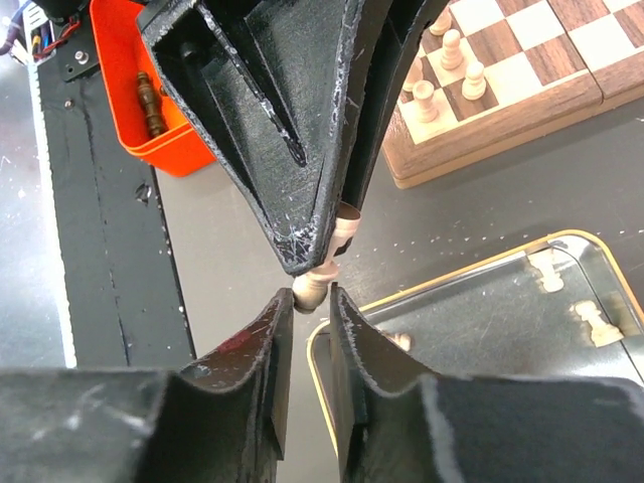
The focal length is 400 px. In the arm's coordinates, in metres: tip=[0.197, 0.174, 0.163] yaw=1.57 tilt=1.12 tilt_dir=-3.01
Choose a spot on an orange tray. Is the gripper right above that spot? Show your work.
Orange tray: at (179, 153)
Spot straight below the gripper: (312, 298)
Offset right in the image ≈ -0.153 m
Offset up in the image ≈ 0.137 m
Image right, in the arm's axes = (cos(yaw), sin(yaw)) = (cos(1.57), sin(1.57)) = (0.001, 1.000)
Image up, in the arm's axes = (-sin(yaw), cos(yaw)) = (-1.000, 0.001)
Move = offset right * image right + offset up * image up = -0.153 * (0.001, 1.000) + 0.137 * (-1.000, 0.001) = (-0.137, -0.153) m
New position = tip + move = (0.197, 0.174) + (-0.137, -0.153) = (0.060, 0.021) m
Length of the move = sqrt((-0.137)^2 + (-0.153)^2) = 0.205 m
Lined up (within 0.02 m)? 0.205 >= 0.02, so no
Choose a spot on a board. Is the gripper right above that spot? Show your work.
Board: at (550, 77)
Spot straight below the gripper: (312, 298)
Offset right in the image ≈ 0.134 m
Offset up in the image ≈ 0.157 m
Image right, in the arm's axes = (cos(yaw), sin(yaw)) = (cos(1.57), sin(1.57)) = (0.001, 1.000)
Image up, in the arm's axes = (-sin(yaw), cos(yaw)) = (-1.000, 0.001)
Move = offset right * image right + offset up * image up = 0.134 * (0.001, 1.000) + 0.157 * (-1.000, 0.001) = (-0.157, 0.134) m
New position = tip + move = (0.197, 0.174) + (-0.157, 0.134) = (0.040, 0.308) m
Length of the move = sqrt((-0.157)^2 + 0.134^2) = 0.206 m
Lined up (within 0.02 m)? 0.206 >= 0.02, so no
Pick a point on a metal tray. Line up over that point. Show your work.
Metal tray: at (486, 319)
Spot straight below the gripper: (312, 298)
Offset right in the image ≈ 0.082 m
Offset up in the image ≈ -0.003 m
Image right, in the arm's axes = (cos(yaw), sin(yaw)) = (cos(1.57), sin(1.57)) = (0.001, 1.000)
Image up, in the arm's axes = (-sin(yaw), cos(yaw)) = (-1.000, 0.001)
Move = offset right * image right + offset up * image up = 0.082 * (0.001, 1.000) + (-0.003) * (-1.000, 0.001) = (0.003, 0.082) m
New position = tip + move = (0.197, 0.174) + (0.003, 0.082) = (0.200, 0.256) m
Length of the move = sqrt(0.003^2 + 0.082^2) = 0.082 m
Lined up to begin with (within 0.02 m)? 0.082 >= 0.02, so no
